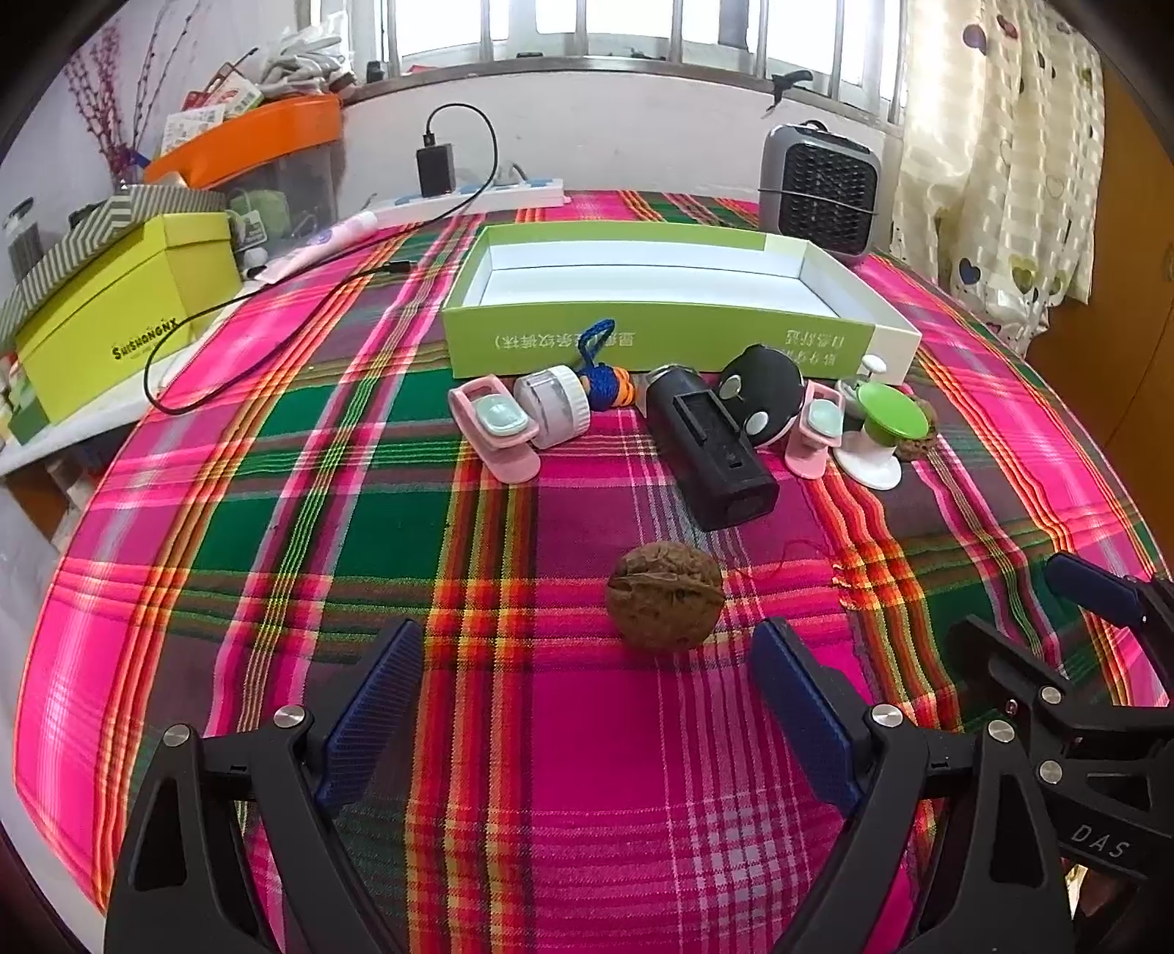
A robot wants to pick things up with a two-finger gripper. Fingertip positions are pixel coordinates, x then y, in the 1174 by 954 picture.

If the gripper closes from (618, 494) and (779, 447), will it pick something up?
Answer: Yes

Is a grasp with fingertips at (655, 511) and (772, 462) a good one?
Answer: Yes

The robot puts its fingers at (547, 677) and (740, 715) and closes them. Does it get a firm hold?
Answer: No

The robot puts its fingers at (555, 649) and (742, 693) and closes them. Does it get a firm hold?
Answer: No

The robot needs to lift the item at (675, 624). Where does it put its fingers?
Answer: [[567, 584], [751, 638]]

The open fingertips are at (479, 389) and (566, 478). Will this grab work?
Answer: Yes

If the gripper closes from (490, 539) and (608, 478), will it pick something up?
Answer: No

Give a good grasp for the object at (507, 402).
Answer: [[414, 445], [625, 412]]

